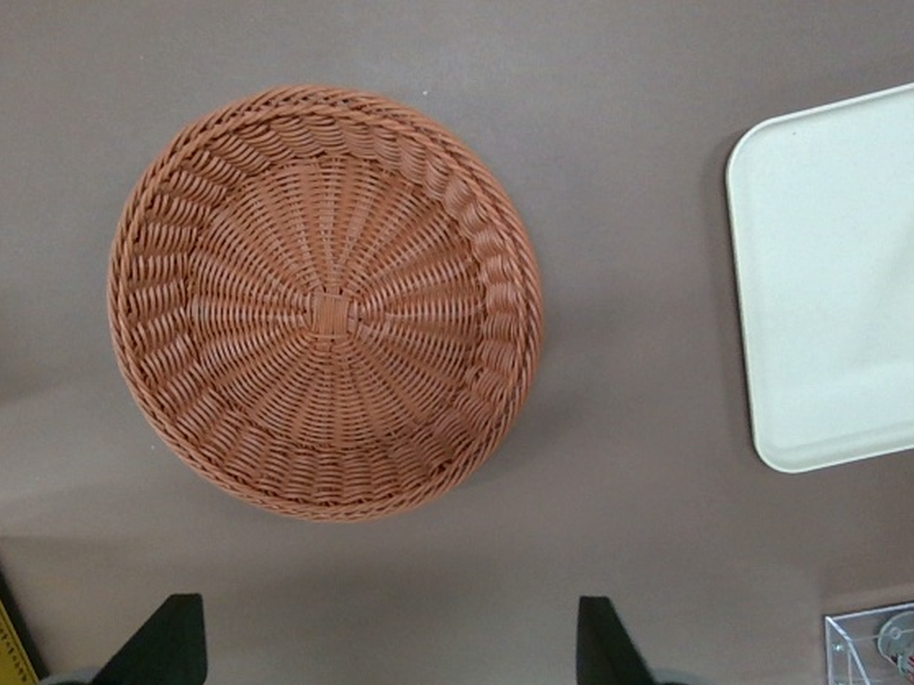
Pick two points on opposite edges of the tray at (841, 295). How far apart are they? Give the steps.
Real size ≈ 26.7 cm
Opposite edges: (841, 101), (878, 455)
Size in the image = √((878 − 841)² + (455 − 101)²) = 356 px
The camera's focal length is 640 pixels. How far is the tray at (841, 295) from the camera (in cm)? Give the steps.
Distance = focal length × real size / size in the image = 640 × 26.7 / 356 = 48.0 cm
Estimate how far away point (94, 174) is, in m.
0.451
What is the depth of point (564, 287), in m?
0.470
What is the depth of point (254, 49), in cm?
42.7
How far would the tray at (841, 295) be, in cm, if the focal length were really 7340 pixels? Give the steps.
Distance = focal length × real size / size in the image = 7340 × 26.7 / 356 = 550.5 cm
